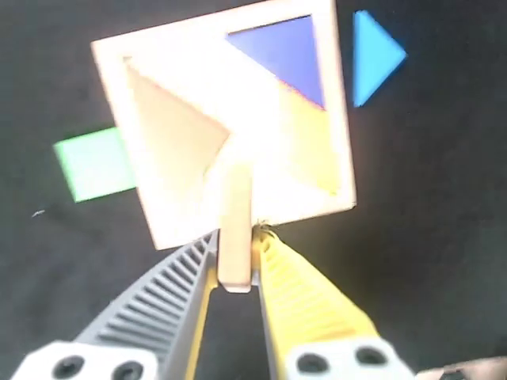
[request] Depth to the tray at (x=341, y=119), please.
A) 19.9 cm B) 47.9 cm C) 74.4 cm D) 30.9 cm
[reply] A
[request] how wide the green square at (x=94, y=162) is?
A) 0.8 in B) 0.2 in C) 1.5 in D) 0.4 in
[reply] C
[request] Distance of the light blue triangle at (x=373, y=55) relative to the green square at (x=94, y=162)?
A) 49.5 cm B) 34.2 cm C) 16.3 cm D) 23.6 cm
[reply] C
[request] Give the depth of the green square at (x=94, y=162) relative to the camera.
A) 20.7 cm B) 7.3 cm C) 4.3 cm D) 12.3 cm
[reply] A
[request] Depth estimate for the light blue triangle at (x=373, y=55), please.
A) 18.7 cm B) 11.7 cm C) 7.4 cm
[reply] A
